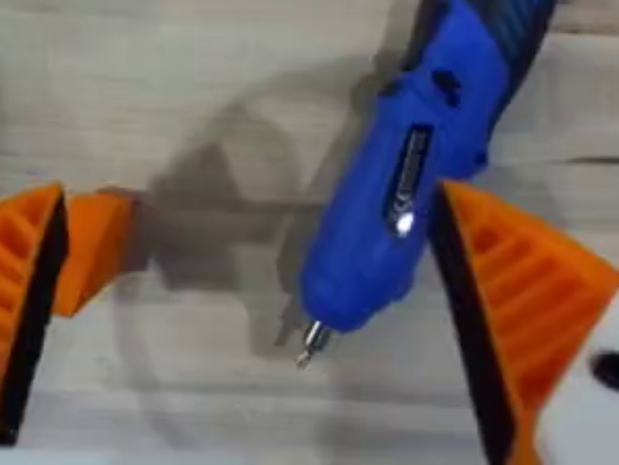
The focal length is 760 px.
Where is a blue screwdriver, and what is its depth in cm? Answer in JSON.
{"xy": [480, 26], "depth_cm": 32.1}
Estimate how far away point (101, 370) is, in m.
0.370
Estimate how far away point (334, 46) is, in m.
0.360
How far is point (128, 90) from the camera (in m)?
0.365
